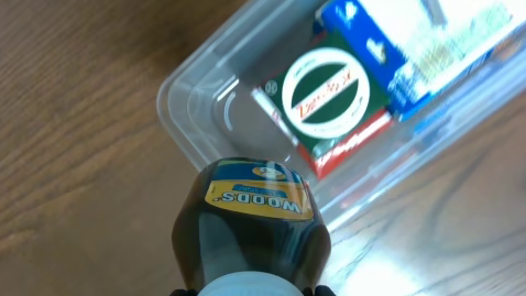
How far away from the viewer does the dark green cardboard ointment box @ (322, 100) sit?
A) 24.0 centimeters
B) 7.5 centimeters
C) 11.1 centimeters
D) 16.3 centimeters
A
the dark green cardboard ointment box @ (322, 100) how wide
A) 3.8 centimeters
B) 2.1 centimeters
C) 6.7 centimeters
D) 1.2 centimeters
C
